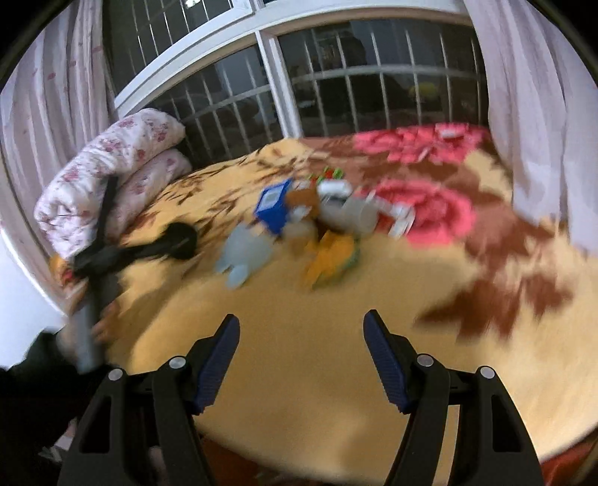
The z-distance from the camera to the blanket seen at (299,299) is 23 centimeters.
The depth of the blue carton seen at (273,208) is 31 centimeters.
Along the camera's viewing axis, the spot at (265,98) is 68 centimeters out.
Depth-wise, of the spot at (361,194) and the spot at (117,160), the nearer is the spot at (361,194).
The distance from the camera to the spot at (176,375) is 7 centimeters.
In this image, the depth of the spot at (417,184) is roughly 36 centimeters.
The straight-line distance between the spot at (159,90) and the blue carton seen at (273,208) is 84 centimeters.
Along the camera's viewing axis, the spot at (420,197) is 33 centimeters out.
